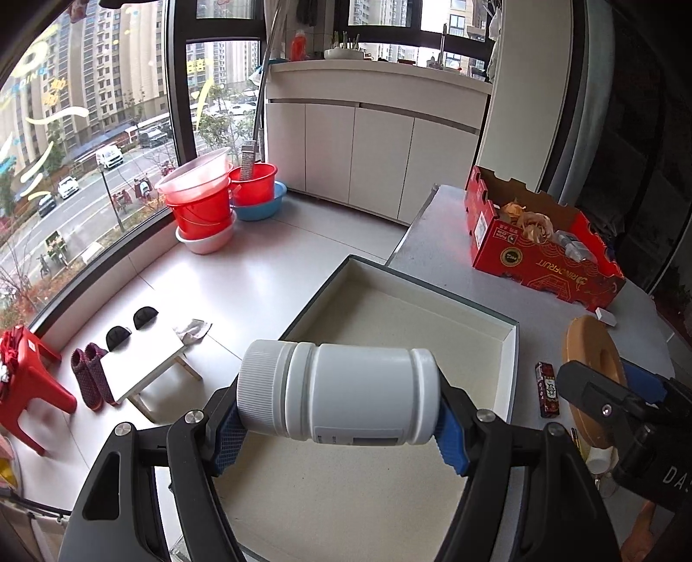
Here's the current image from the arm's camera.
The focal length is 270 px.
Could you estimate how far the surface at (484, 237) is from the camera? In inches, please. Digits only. 12.2
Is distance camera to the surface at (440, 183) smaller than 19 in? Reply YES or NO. NO
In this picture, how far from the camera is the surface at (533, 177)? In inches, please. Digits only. 27.8
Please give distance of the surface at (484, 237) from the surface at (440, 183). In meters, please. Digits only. 0.885
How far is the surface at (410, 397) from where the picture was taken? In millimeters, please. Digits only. 81
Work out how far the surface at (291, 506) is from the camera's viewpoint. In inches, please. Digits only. 5.7
